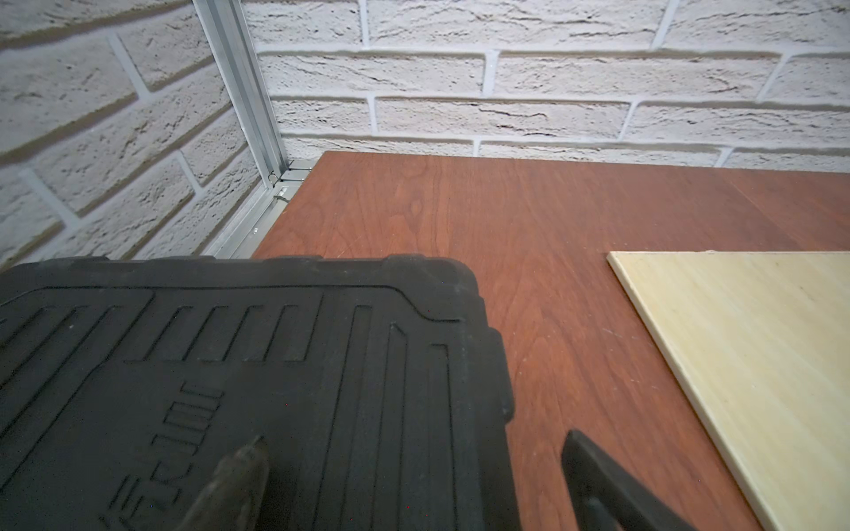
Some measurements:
### How far past the fingertips, in the pointing direction, is the large plywood board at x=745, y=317?
The large plywood board is 123 millimetres ahead.

### Project the fingertip-to-black tool case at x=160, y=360 vector onto the approach axis: how long is it?
That'd be 36 millimetres.

### The black tool case: left or right of the hand?
Confirmed: left.

### What's the sideways correction so the jaws line up with the large plywood board?
Something like 246 millimetres to the right.

